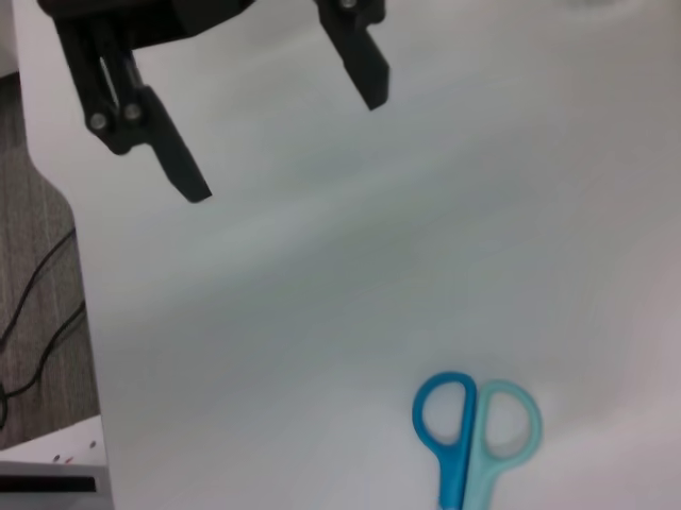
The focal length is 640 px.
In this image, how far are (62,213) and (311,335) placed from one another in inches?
51.23

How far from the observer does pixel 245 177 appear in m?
0.344

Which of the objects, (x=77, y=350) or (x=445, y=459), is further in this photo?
(x=77, y=350)

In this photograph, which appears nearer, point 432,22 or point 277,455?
point 277,455

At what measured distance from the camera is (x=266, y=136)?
1.144 feet

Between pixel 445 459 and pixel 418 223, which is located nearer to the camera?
pixel 445 459

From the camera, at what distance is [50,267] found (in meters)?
1.410

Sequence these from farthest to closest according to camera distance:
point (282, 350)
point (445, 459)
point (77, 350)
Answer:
1. point (77, 350)
2. point (282, 350)
3. point (445, 459)

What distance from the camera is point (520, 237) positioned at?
0.291 m

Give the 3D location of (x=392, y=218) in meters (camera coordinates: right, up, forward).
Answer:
(0.022, 0.019, 0.312)

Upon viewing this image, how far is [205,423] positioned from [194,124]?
166 millimetres

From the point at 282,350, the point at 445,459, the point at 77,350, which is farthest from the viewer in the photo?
the point at 77,350

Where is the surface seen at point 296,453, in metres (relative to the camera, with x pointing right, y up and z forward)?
(-0.023, -0.088, 0.288)

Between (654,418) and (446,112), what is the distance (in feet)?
0.550

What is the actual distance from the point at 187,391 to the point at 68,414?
3.640 ft

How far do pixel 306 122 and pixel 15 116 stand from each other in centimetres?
148.7

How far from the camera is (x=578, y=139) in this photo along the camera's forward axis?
299mm

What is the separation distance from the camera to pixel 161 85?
38.1cm

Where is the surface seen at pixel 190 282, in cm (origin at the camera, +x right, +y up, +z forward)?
(-8.0, -1.3, 33.2)

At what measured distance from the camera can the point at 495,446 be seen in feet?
0.873

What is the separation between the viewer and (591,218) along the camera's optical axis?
0.286 meters

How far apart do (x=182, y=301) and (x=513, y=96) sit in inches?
7.63

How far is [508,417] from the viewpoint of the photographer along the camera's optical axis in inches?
10.56
